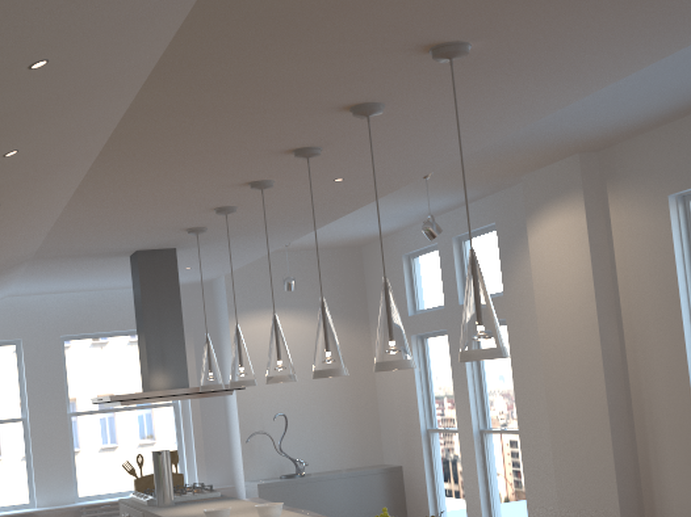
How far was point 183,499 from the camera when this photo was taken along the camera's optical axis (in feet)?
24.7

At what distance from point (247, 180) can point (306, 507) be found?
4.75 metres

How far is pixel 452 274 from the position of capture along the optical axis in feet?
29.2

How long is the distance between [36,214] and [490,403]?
422 cm

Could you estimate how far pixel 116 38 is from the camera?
302 cm

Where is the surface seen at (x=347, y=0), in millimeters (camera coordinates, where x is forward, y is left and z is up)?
(3156, -4, 687)

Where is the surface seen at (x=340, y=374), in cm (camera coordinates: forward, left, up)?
(491, 2, -49)

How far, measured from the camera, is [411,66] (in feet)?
12.8

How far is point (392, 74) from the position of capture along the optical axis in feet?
13.0

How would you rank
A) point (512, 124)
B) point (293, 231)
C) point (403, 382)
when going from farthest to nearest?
point (403, 382) > point (293, 231) > point (512, 124)

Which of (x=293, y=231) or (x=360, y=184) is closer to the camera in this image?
(x=360, y=184)

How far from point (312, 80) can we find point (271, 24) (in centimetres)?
66

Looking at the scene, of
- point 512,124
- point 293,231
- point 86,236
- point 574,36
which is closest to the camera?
point 574,36

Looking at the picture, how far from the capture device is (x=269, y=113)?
433 cm

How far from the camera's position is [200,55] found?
350 centimetres

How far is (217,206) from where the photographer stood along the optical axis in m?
6.33

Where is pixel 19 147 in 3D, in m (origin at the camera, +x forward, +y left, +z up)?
(3.83, 1.08, 0.37)

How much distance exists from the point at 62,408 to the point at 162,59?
7088 mm

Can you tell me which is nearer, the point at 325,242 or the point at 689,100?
the point at 689,100

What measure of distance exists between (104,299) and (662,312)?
215 inches

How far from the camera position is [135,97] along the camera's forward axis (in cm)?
389

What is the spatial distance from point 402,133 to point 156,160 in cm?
105

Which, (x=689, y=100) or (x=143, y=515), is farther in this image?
(x=143, y=515)
